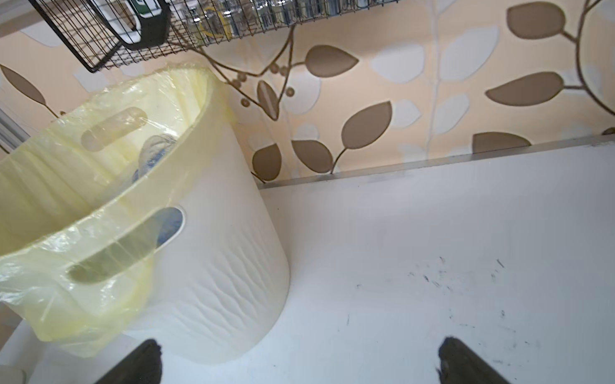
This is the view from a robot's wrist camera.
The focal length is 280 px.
(1) Estimate the camera's range to the surface at (388,380).
Solution: about 332 mm
(2) What distance separates the surface at (270,269) from the camera?
Solution: about 364 mm
(3) Which is closer to where the photo was taken from, the surface at (311,266) or the surface at (240,229)?
Solution: the surface at (240,229)
(4) Tell me the distance from the camera to the surface at (70,246).
Solution: about 180 mm
(5) Distance, the surface at (240,229) to the surface at (311,266)?
Solution: about 199 mm
(6) I need the actual distance from the surface at (70,246) to the surface at (459,263), not the on-screen one.
Solution: about 438 mm
